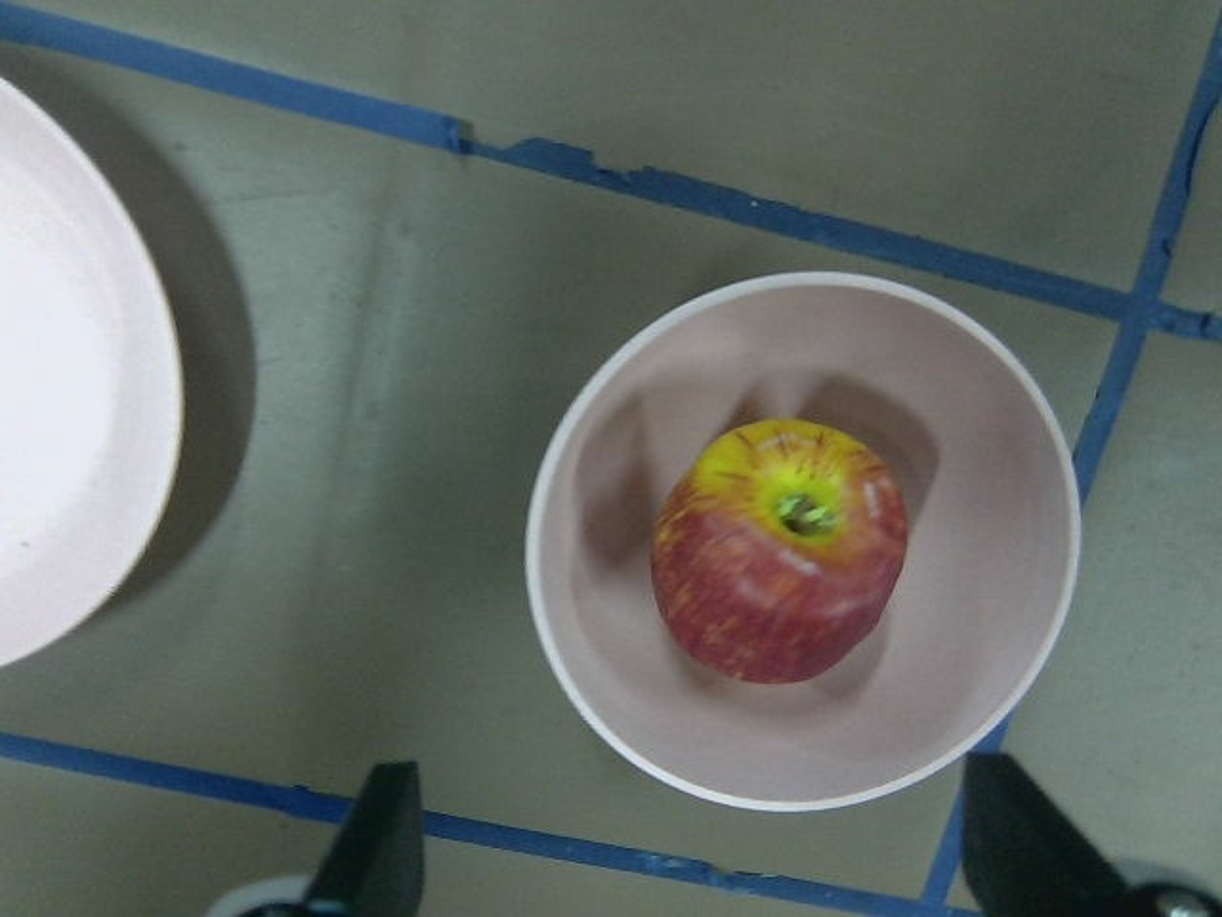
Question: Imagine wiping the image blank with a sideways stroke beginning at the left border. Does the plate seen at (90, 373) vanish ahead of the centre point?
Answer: yes

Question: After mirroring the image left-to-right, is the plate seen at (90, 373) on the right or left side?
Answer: right

